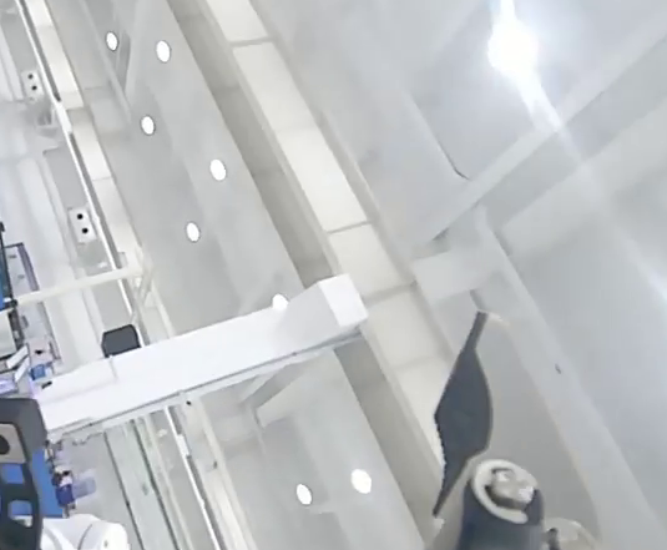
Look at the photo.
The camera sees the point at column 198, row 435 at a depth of seven hundred one centimetres.
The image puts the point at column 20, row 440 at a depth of thirty-four centimetres.
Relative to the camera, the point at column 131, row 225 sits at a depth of six hundred eighty-five centimetres.
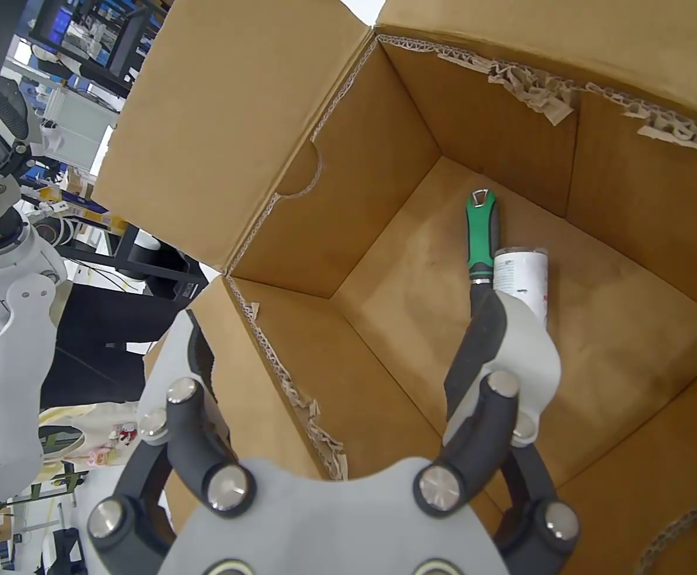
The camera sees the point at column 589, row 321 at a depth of twenty-two centimetres.
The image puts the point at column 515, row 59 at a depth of thirteen centimetres.
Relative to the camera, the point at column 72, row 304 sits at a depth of seventy-two centimetres.
